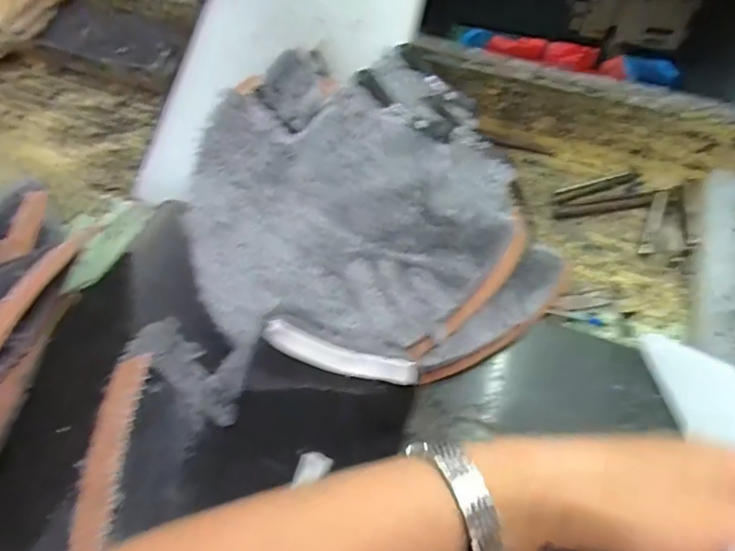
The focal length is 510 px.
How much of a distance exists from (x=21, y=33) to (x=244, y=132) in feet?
1.208

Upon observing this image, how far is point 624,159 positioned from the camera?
0.492 metres

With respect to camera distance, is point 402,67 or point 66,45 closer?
point 402,67

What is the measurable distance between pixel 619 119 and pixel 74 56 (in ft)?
1.826

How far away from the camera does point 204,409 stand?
28.5 centimetres

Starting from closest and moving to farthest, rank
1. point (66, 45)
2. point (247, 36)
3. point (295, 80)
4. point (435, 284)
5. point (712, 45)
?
point (435, 284) → point (295, 80) → point (247, 36) → point (66, 45) → point (712, 45)

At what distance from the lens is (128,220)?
1.415 feet

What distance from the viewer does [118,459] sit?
27.2 centimetres

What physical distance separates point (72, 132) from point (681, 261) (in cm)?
56.5

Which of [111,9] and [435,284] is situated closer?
[435,284]

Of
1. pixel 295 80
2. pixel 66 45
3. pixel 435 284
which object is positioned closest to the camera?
pixel 435 284

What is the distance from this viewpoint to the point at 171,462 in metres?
0.273

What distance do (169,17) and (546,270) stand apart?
462 mm

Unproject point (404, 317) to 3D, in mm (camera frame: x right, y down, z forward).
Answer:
(22, 25, 308)

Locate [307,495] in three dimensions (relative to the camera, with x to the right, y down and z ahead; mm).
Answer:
(-22, 80, 184)

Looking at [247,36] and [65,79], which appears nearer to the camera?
[247,36]

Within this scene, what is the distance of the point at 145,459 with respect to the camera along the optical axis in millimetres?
272

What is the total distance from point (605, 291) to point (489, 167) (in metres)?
0.136

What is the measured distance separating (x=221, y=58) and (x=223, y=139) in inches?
6.25

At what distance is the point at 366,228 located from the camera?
341 millimetres

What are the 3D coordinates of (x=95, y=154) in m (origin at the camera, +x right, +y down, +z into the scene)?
(-0.270, -0.119, 0.492)

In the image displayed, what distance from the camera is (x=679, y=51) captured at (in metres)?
1.176

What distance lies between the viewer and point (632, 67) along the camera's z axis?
162.7 cm
